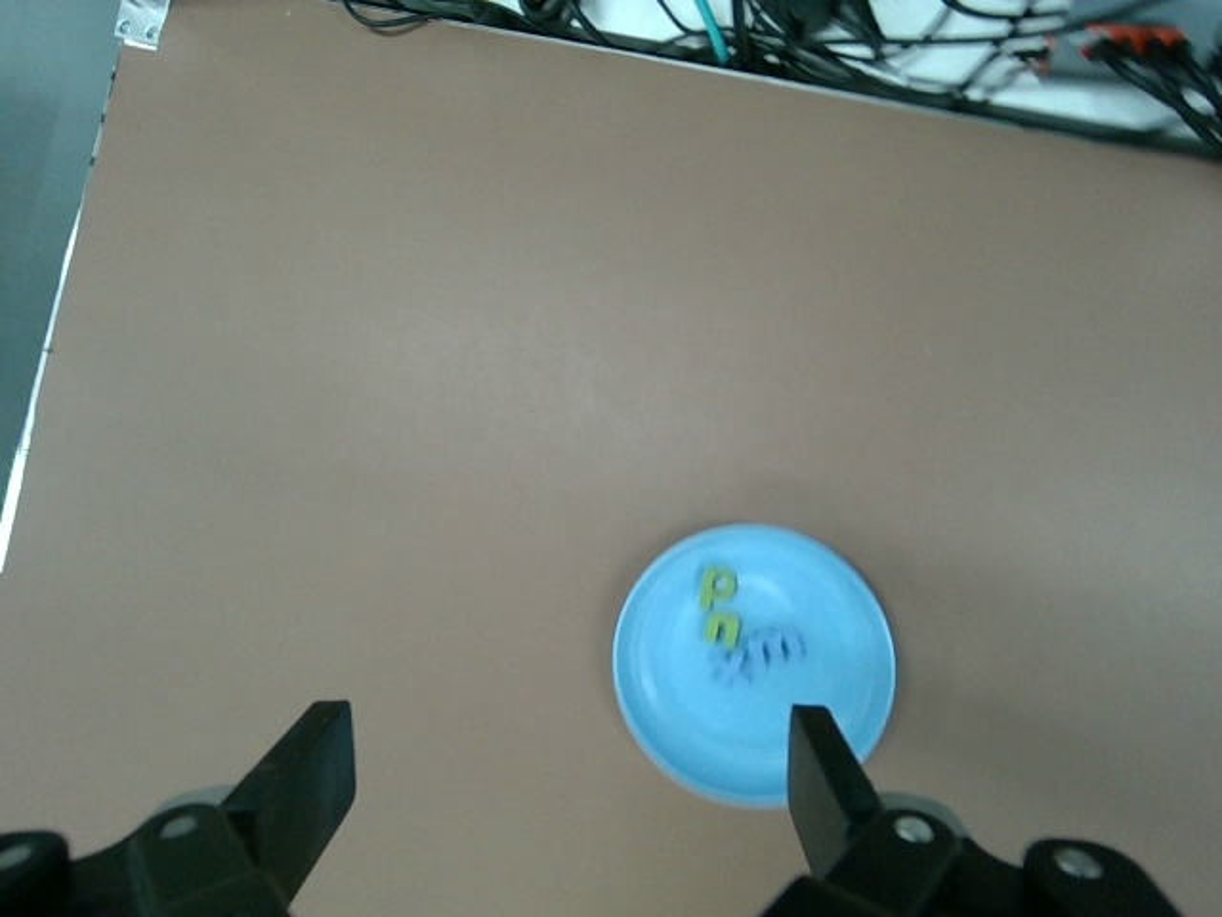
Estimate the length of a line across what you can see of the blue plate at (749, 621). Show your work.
True size ≈ 20.0 cm
Edges: (633, 729), (872, 593)
Apparent size = √((872 − 633)² + (729 − 593)²) = 275 px
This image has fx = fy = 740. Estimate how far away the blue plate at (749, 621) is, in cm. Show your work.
Depth = focal length × true size / apparent size = 740 × 20.0 / 275 = 53.8 cm
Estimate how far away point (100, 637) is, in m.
0.665
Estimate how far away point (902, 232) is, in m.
0.539
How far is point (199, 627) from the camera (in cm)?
64.6
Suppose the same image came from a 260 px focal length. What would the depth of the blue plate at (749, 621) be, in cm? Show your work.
Depth = focal length × true size / apparent size = 260 × 20.0 / 275 = 18.9 cm
